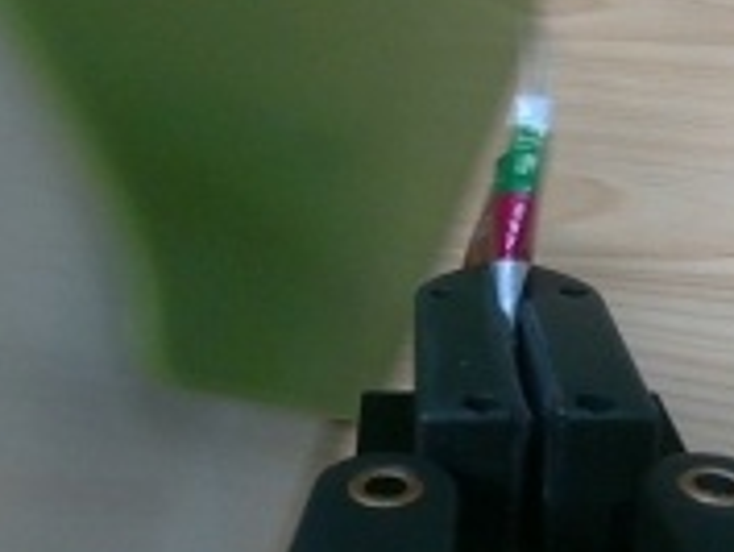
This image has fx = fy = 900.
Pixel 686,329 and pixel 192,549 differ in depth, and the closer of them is pixel 192,549.
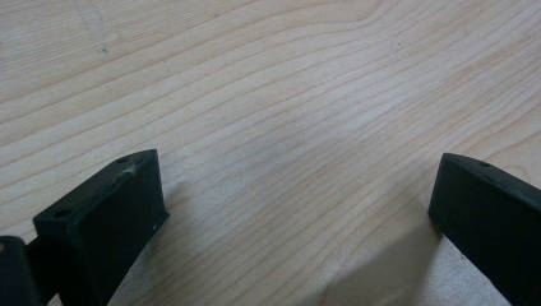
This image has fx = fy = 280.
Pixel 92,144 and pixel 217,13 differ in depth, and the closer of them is pixel 92,144.
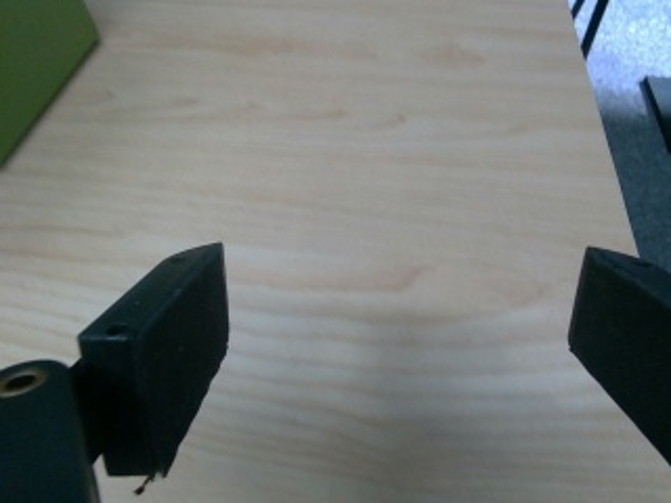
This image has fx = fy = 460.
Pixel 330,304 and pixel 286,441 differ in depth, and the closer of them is pixel 286,441.
